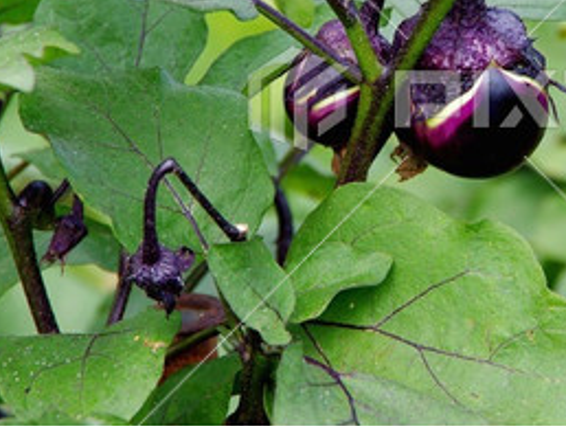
Would a ruler show the flower bud at <161, 273> as wider than 1 cm? Answer yes or no. Answer: Yes.
In this picture, how far from the camera is the unripe small eggplant at <474, 93>? Reply in plain English. Answer: The distance from the camera to the unripe small eggplant at <474, 93> is 69.5 cm.
How far are the flower bud at <161, 273> and the green leaf at <439, 330> from each other? Reply in plain English. Answer: Taking depth into account, the flower bud at <161, 273> and the green leaf at <439, 330> are 10.4 cm apart.
